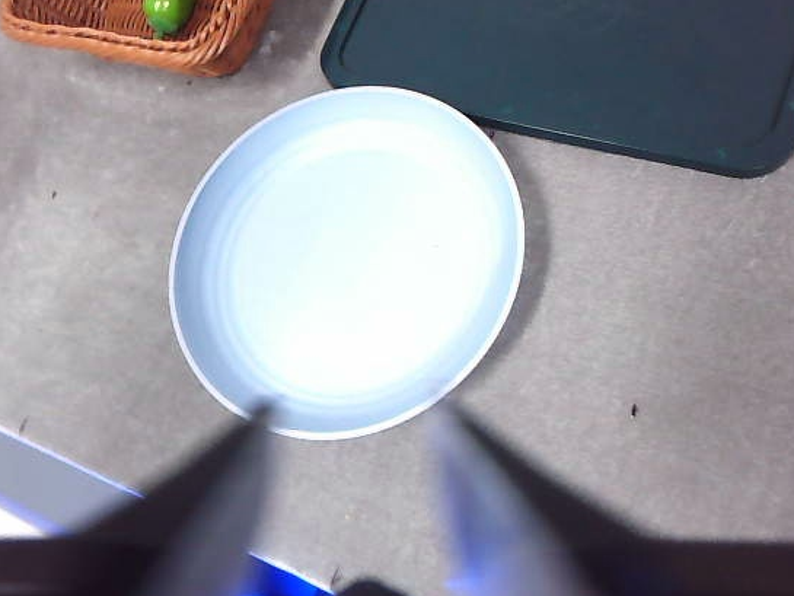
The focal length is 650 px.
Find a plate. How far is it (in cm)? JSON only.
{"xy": [347, 257], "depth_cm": 37.2}
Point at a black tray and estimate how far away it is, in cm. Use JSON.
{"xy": [651, 47], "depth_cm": 35.2}
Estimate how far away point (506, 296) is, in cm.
31.8
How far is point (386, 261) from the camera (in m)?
0.364
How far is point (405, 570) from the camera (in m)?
0.310
